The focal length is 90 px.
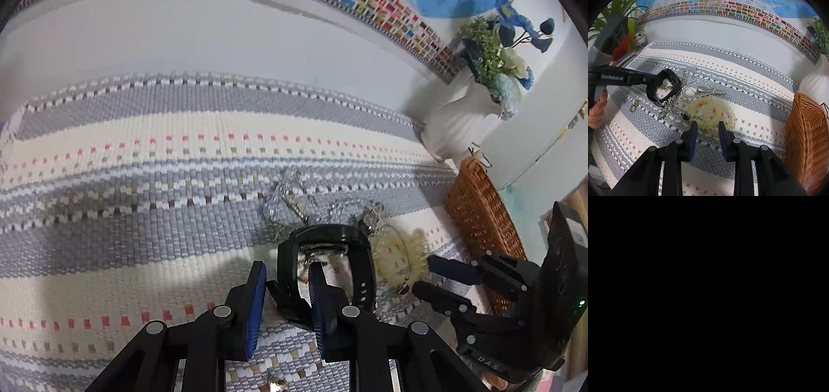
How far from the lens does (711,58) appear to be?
0.239m

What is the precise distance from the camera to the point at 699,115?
148 millimetres

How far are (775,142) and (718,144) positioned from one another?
0.348ft

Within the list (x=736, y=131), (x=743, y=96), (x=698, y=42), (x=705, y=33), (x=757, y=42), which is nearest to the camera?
(x=736, y=131)

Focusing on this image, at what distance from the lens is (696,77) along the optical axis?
0.653ft

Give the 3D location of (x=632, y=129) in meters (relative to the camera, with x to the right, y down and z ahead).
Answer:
(-0.137, 0.053, 0.119)

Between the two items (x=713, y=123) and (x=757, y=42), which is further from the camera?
(x=757, y=42)

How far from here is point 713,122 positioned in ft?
0.466

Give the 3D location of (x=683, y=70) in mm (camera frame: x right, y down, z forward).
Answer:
(-60, -73, 211)

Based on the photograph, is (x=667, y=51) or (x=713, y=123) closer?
(x=713, y=123)

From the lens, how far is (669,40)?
309 millimetres

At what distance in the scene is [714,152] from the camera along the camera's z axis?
116 mm

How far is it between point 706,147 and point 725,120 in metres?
0.053

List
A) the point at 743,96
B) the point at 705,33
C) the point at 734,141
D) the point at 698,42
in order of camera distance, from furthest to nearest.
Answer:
the point at 698,42 > the point at 705,33 > the point at 743,96 > the point at 734,141

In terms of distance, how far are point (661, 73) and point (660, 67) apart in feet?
0.304

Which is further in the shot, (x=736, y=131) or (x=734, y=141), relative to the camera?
(x=736, y=131)

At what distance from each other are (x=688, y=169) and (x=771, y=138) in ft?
0.472

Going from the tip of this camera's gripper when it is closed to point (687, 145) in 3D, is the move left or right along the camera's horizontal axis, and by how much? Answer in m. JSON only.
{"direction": "left", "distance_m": 0.019}

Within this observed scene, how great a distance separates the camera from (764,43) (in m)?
0.200

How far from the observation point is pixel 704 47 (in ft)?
0.869

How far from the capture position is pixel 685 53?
25.1 centimetres

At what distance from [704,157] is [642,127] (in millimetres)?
113

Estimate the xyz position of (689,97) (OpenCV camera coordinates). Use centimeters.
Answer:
(-3.5, -0.6, 16.7)

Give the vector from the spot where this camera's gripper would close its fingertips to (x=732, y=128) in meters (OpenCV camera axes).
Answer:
(0.037, 0.007, 0.009)

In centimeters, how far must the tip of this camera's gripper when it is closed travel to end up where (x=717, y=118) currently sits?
2.4

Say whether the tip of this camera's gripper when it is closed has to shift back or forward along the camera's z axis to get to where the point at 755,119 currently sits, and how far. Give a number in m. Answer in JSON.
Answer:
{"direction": "forward", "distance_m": 0.019}

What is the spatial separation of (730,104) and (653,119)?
0.459 feet
